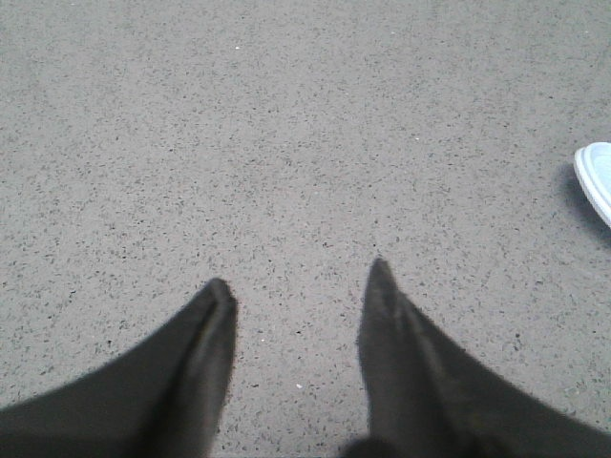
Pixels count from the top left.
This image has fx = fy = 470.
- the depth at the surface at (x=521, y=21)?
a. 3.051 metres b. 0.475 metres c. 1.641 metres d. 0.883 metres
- b
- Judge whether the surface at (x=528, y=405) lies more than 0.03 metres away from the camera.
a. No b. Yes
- b
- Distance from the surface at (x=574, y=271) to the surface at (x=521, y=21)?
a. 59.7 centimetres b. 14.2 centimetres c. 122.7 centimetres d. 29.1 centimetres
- d
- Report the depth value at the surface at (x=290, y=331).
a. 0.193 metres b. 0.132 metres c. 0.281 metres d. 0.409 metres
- c
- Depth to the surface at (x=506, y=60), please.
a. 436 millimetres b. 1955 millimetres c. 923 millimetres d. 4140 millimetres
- a
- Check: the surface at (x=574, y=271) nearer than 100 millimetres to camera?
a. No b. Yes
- a
